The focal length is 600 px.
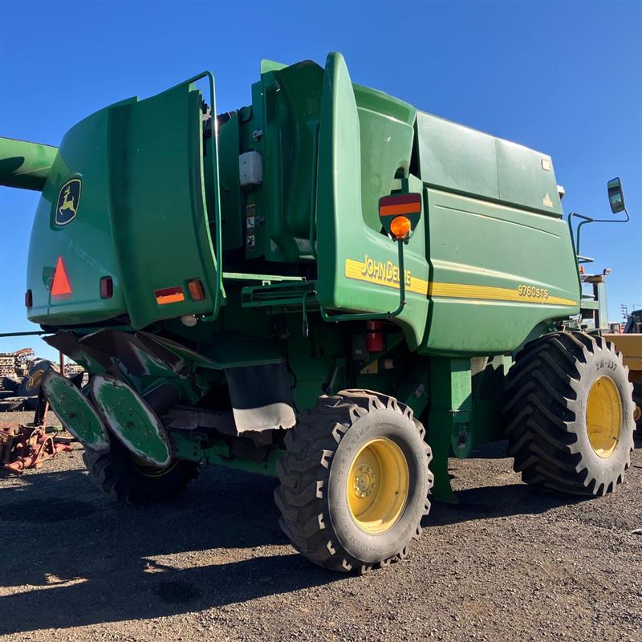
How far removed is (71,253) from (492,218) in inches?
134

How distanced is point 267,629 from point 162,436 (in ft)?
5.19

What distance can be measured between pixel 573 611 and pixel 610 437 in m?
3.10

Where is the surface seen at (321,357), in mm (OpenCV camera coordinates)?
(3, 290, 4801)

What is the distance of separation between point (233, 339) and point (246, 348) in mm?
119

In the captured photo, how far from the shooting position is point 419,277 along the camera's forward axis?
4.43 m

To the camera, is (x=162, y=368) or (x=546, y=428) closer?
(x=162, y=368)

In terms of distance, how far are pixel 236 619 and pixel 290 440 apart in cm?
106

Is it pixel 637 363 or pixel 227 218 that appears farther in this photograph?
pixel 637 363

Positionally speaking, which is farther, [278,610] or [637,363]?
[637,363]

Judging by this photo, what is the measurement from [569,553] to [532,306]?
2239 mm

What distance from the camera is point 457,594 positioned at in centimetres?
351

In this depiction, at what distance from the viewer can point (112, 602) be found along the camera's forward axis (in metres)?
3.53

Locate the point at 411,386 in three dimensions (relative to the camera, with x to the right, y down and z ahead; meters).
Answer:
(0.77, 0.56, 5.15)

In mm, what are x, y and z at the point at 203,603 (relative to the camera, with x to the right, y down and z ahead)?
(-674, 1622, 3465)

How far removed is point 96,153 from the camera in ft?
13.1

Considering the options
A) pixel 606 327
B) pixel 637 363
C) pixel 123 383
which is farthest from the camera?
pixel 637 363

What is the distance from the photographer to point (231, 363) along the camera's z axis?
13.2 ft

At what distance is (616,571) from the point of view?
12.5ft

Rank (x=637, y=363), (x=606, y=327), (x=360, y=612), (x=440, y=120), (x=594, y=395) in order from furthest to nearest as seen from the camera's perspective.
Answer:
(x=637, y=363) > (x=606, y=327) > (x=594, y=395) > (x=440, y=120) > (x=360, y=612)

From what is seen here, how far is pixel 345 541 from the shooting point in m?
3.69

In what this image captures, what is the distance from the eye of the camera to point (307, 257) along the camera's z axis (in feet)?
14.0

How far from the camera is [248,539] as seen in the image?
4.61 m
